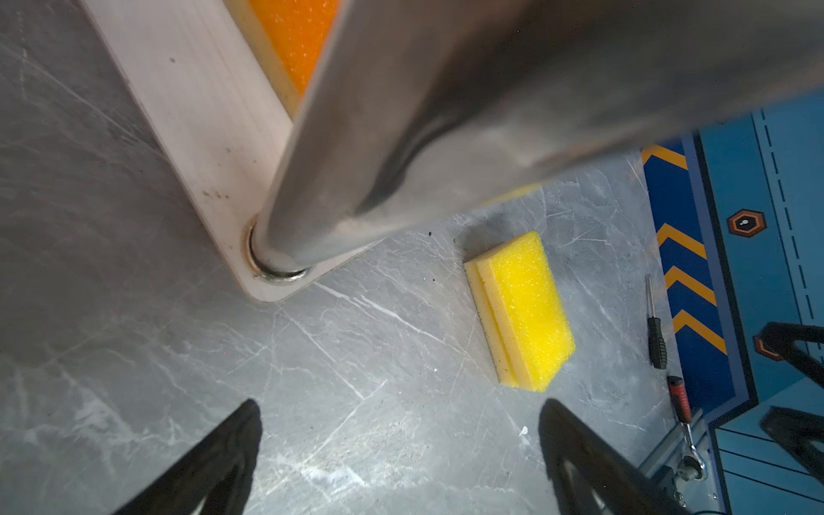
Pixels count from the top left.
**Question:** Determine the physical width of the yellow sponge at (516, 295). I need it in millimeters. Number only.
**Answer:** 78

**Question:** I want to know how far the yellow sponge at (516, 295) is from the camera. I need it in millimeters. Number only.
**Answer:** 246

